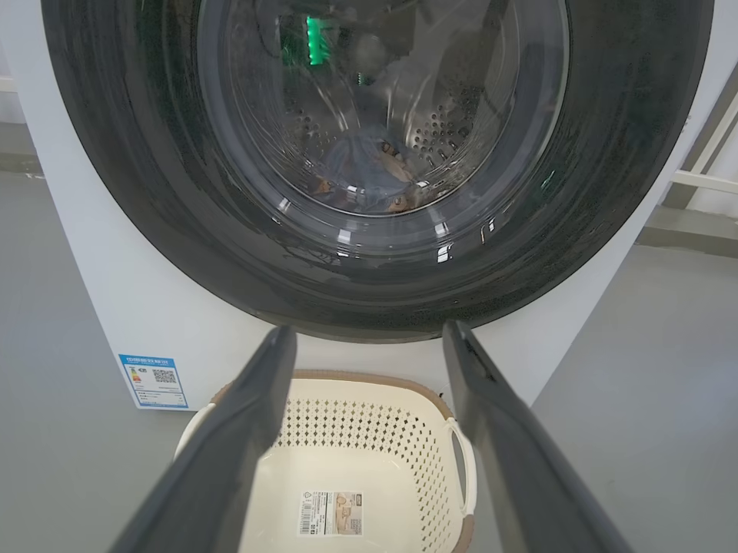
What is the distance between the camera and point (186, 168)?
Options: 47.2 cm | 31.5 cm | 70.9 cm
31.5 cm
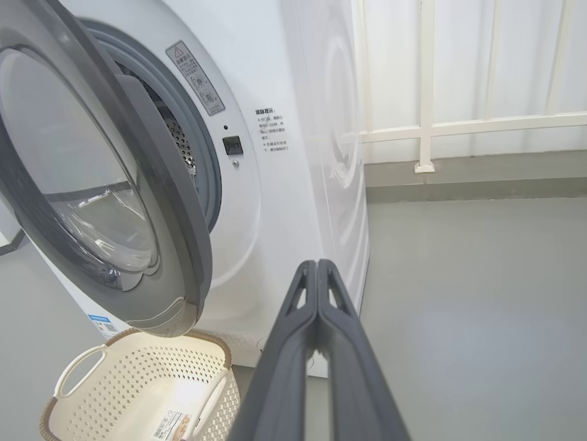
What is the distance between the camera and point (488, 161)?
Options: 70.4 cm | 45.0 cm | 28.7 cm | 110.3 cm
110.3 cm
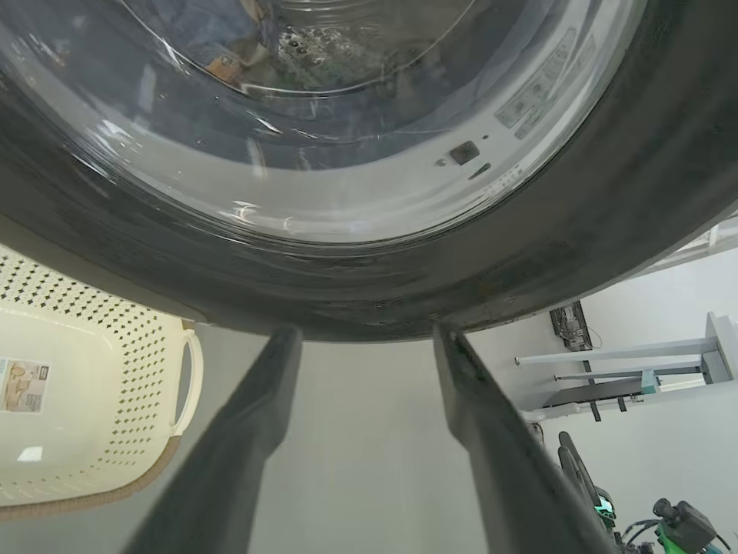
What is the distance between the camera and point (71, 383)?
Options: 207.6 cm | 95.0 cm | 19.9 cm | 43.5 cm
43.5 cm
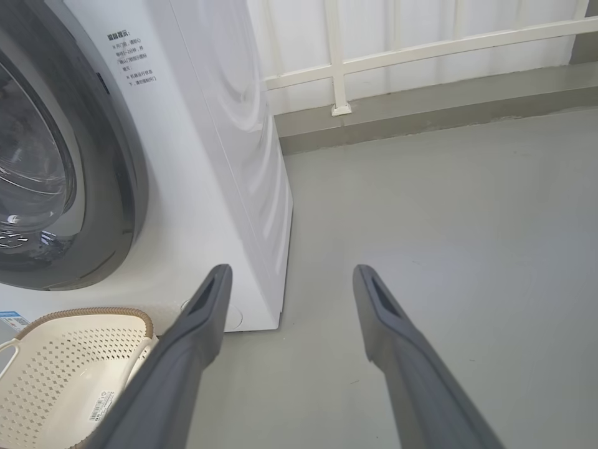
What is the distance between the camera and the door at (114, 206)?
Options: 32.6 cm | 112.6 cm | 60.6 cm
32.6 cm
